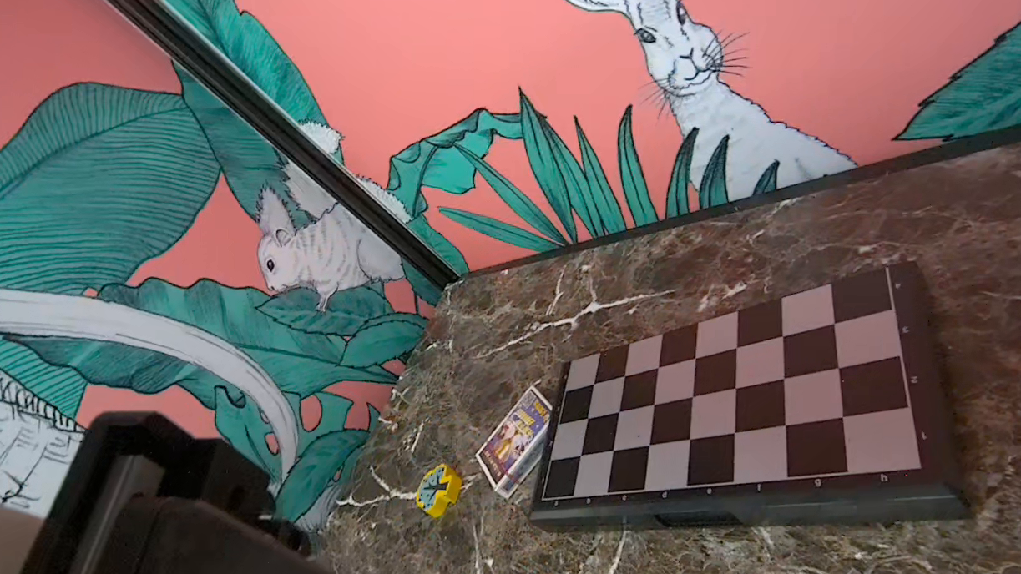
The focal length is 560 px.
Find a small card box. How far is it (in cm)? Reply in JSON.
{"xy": [515, 440], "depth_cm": 53.3}
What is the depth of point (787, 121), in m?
0.479
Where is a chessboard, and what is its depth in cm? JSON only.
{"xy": [739, 401], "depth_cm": 37.4}
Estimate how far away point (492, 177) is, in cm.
70.5
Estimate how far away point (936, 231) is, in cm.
37.5
